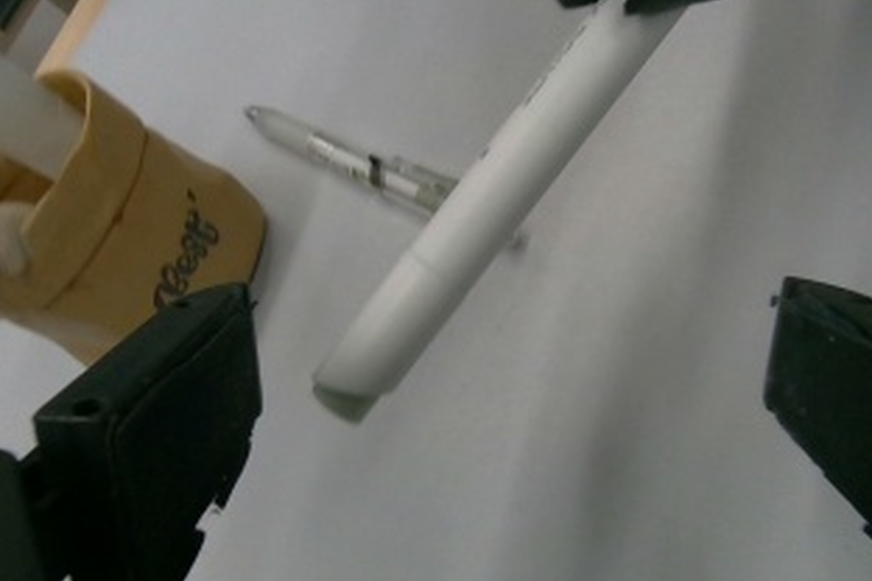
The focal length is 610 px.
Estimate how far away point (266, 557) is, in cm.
17.9
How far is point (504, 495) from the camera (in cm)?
15.7
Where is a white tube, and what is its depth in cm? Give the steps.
Pixel: (543, 135)
Edge pixels: (331, 410), (632, 18)
Span in the image = √((632 − 331)² + (410 − 18)²) = 494 px
Physical span ≈ 7.8 cm
Distance from the camera = focal length × physical span / span in the image = 610 × 7.8 / 494 = 9.6 cm
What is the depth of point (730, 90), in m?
0.175
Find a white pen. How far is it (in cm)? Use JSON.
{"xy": [412, 182], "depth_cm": 20.0}
